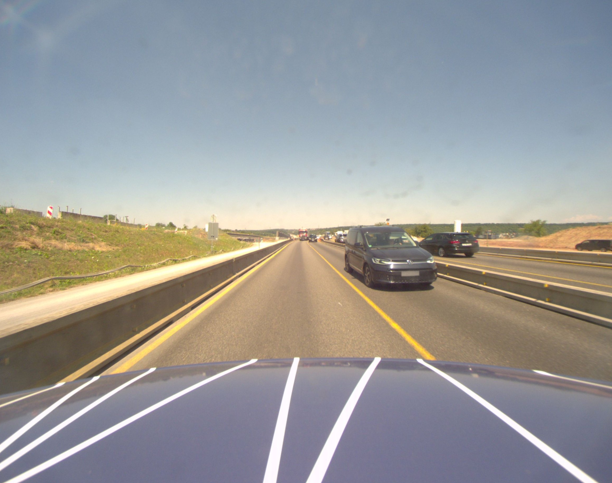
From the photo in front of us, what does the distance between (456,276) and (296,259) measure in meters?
10.3

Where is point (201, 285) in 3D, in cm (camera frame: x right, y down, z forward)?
(-264, 110, 592)

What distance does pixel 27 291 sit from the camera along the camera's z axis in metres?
7.45

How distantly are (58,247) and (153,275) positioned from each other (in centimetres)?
754

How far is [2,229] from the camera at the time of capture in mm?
12150

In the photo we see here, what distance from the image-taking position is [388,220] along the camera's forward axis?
3485 centimetres

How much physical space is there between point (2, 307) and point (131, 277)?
16.2 feet

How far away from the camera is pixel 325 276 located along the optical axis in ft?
31.8

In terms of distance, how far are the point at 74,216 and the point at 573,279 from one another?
3015 cm

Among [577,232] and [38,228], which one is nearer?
[38,228]

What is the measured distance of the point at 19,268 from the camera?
10159 millimetres

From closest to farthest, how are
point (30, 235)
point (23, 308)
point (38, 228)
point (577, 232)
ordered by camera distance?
point (23, 308), point (30, 235), point (38, 228), point (577, 232)

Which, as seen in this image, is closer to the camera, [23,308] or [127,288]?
[23,308]

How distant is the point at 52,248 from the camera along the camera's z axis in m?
13.0

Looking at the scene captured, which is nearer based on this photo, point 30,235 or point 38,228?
point 30,235

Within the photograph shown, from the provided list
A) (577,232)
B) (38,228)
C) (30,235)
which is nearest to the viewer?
(30,235)

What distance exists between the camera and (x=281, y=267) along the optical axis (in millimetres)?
12824

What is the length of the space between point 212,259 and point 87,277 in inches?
354

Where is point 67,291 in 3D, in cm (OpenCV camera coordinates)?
(-858, 178, 829)

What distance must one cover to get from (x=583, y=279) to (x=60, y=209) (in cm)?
3222

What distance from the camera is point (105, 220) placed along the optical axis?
2140 cm

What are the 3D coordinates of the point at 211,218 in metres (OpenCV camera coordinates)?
(-11.04, -2.69, 27.17)

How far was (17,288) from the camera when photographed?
29.4 feet
